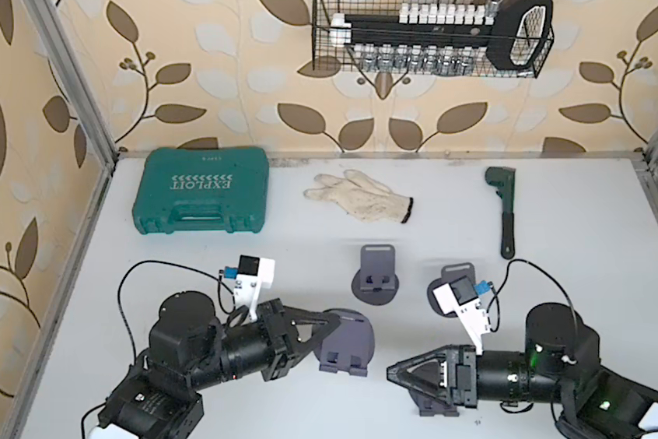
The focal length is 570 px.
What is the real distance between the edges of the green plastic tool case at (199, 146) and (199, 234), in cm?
18.9
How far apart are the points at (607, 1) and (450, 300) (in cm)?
64.4
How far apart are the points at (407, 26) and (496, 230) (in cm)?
45.8
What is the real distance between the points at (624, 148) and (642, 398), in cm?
80.8
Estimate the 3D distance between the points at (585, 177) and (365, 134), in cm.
46.8
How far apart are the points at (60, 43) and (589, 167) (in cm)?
107.4
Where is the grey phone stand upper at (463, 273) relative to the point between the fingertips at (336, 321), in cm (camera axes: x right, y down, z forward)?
20.8, -3.5, 23.8
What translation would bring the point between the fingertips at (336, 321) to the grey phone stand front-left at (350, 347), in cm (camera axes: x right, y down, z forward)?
1.7, 2.8, -1.8
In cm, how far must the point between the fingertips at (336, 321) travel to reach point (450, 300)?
14.6
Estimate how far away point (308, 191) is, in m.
1.166
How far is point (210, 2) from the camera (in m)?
0.989
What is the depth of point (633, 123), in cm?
119.7
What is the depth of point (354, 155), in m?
1.263
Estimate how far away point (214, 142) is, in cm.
123.8
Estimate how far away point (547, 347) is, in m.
0.576
